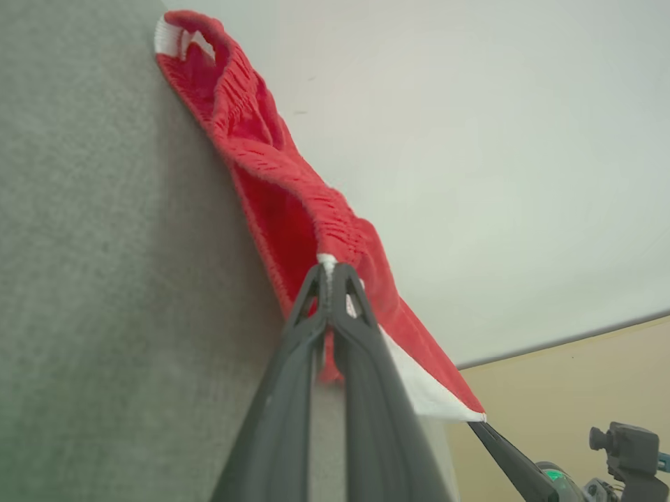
**Please identify which of the point at (408, 103) and the point at (622, 263) is nearest the camera.**
The point at (408, 103)

**Which is nearest the camera out of the point at (35, 146) and the point at (487, 184)?**
The point at (35, 146)

**Which is nearer in depth, the point at (95, 114) or the point at (449, 83)?**
The point at (95, 114)

**Give me the depth of the point at (569, 31).**
43.9 cm

